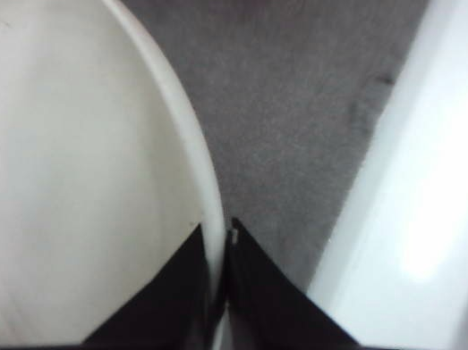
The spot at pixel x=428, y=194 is 0 cm above the countertop.
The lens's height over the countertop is 27 cm.
